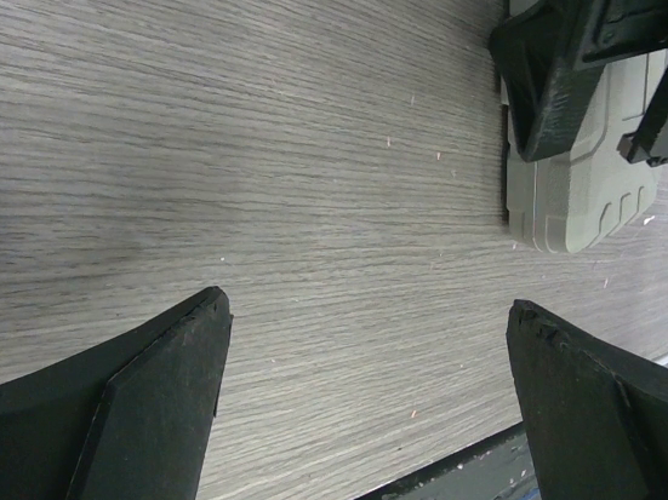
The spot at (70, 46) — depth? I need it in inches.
6 inches.

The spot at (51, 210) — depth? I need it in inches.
6 inches.

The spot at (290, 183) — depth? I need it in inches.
8 inches.

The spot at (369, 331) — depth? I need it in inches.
10 inches.

